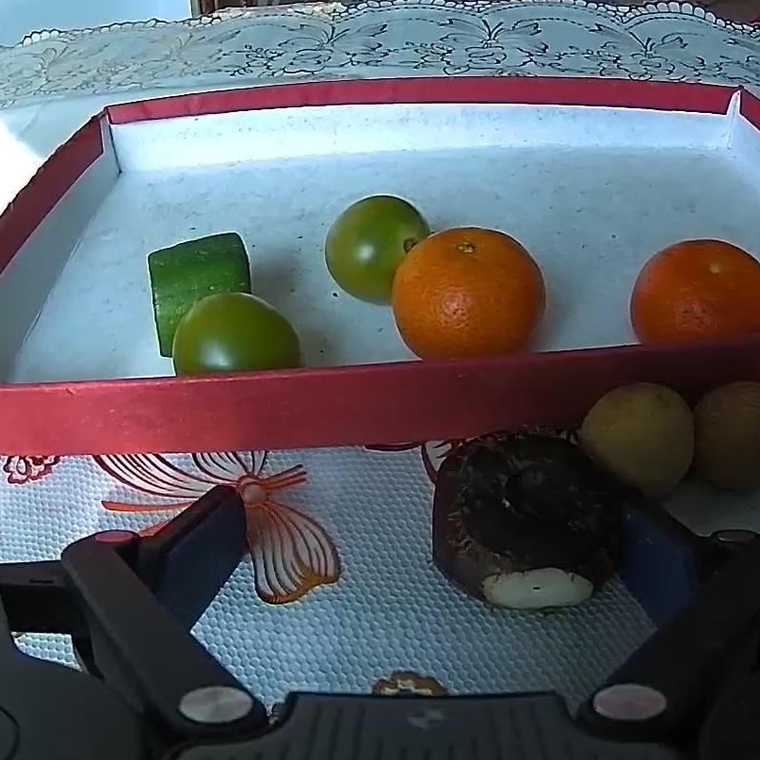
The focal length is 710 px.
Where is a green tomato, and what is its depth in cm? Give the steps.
Position in the image: (231, 332)
Edges: (175, 335), (293, 327)
Size in the image = √((293 - 175)² + (335 - 327)²) = 118 px
True size ≈ 2.9 cm
Depth = focal length × true size / size in the image = 710 × 2.9 / 118 = 17.4 cm
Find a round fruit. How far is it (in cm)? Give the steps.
Position in the image: (466, 294)
Edges: (392, 295), (545, 288)
Size in the image = √((545 - 392)² + (295 - 288)²) = 153 px
True size ≈ 4.2 cm
Depth = focal length × true size / size in the image = 710 × 4.2 / 153 = 19.5 cm
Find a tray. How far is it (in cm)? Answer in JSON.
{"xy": [32, 353], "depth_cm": 20.6}
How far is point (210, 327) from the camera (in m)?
0.166
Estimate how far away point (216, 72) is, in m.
0.433
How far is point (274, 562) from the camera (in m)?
0.153
